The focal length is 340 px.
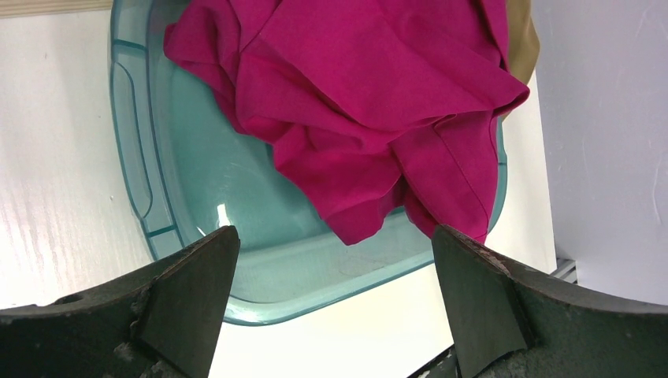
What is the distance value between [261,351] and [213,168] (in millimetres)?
168

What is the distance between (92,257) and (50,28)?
0.505 ft

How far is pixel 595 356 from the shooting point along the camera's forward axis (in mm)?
57

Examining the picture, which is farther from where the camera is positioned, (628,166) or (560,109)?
(560,109)

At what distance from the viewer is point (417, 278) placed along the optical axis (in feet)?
1.386

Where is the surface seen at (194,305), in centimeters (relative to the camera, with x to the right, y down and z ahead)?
(-4.4, 3.5, 10.3)

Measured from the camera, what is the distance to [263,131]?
27.4 cm

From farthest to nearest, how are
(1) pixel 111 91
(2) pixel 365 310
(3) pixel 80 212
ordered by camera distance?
(2) pixel 365 310 > (3) pixel 80 212 > (1) pixel 111 91

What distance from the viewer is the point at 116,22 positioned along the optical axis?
0.574 feet

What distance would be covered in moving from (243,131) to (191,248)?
0.184 metres

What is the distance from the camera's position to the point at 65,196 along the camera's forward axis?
224 mm

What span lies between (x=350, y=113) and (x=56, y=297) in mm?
242

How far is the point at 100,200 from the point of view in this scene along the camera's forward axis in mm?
235

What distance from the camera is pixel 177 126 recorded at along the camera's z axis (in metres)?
0.264

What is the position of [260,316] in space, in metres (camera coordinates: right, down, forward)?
(-0.050, 0.079, 0.213)

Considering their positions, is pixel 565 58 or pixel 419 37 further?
pixel 565 58

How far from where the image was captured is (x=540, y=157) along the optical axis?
2.014 feet

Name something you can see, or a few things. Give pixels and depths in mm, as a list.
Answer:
- basin (157, 182): 184 mm
